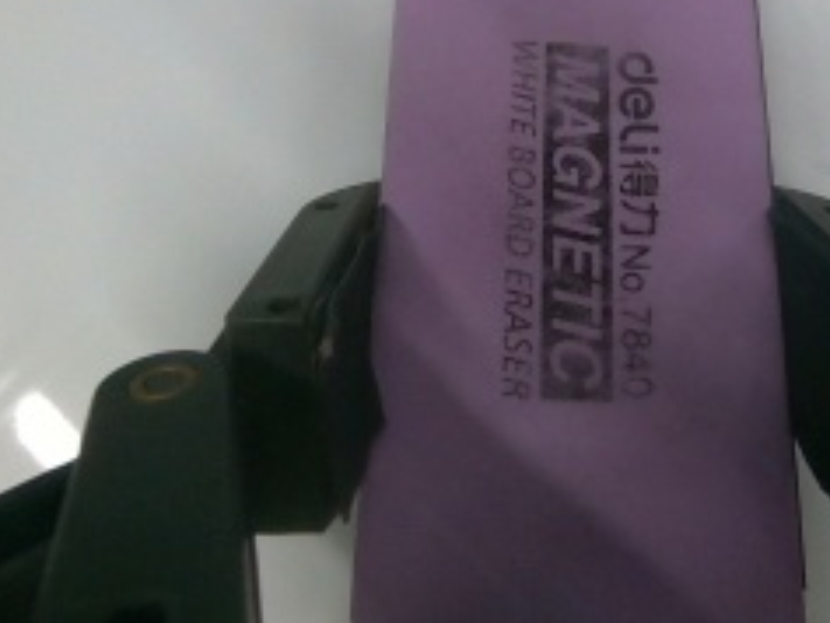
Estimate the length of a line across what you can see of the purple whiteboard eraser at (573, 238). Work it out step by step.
Real size: about 4.3 cm
Opposite edges: (383, 238), (768, 238)
Size in pixels = 768 - 383 = 385 px
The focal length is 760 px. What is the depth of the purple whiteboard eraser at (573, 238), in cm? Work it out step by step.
Distance = focal length * real size / size in pixels = 760 * 4.3 / 385 = 8.5 cm
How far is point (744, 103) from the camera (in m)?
0.089
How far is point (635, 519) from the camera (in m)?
0.078
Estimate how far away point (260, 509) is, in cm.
7.3
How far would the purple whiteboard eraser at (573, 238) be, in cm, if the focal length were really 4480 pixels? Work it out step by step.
Distance = focal length * real size / size in pixels = 4480 * 4.3 / 385 = 50.0 cm
